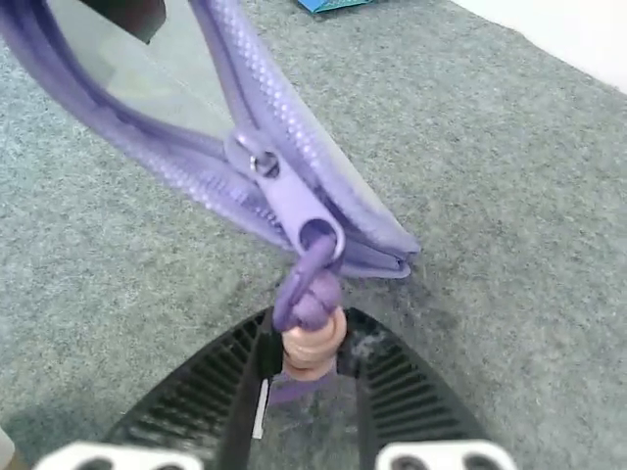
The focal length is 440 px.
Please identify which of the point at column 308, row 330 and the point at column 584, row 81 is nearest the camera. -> the point at column 308, row 330
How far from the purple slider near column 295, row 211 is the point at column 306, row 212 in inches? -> 0.1 in
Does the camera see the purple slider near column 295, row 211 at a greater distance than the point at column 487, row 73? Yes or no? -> no
